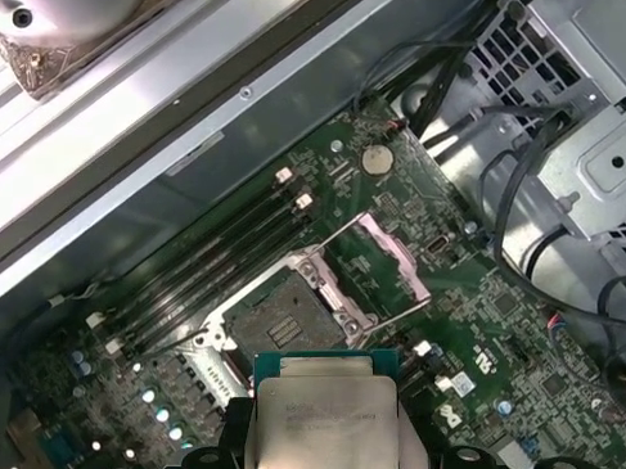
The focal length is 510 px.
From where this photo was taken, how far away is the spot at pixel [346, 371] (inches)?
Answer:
Looks like 6.4 inches.
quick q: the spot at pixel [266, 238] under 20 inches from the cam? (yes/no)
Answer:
Yes.
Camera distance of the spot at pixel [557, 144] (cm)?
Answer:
About 25.4 centimetres from the camera.
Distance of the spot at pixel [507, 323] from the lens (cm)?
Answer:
Roughly 32.8 centimetres from the viewpoint.
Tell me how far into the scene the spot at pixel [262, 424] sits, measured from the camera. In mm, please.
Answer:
Maybe 154 millimetres.
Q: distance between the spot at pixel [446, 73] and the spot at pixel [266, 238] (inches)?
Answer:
They're about 6.4 inches apart.
